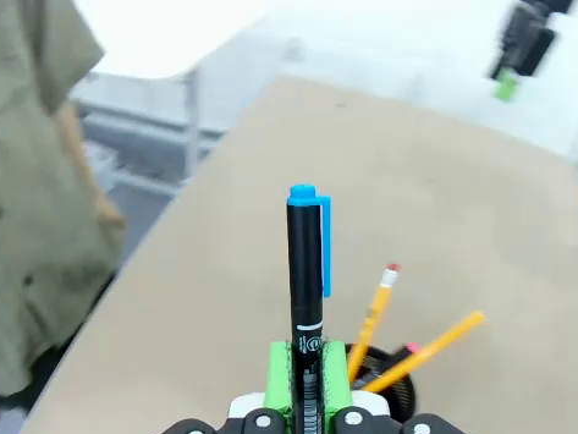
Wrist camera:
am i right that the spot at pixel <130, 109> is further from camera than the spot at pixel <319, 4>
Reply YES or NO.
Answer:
YES.
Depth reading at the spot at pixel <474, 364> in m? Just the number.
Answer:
0.40
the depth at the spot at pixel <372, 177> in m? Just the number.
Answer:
0.60
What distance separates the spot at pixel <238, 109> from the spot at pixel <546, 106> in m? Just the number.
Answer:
1.35
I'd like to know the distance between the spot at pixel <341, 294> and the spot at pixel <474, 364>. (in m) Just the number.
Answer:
0.16
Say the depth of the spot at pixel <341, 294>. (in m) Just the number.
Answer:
0.45
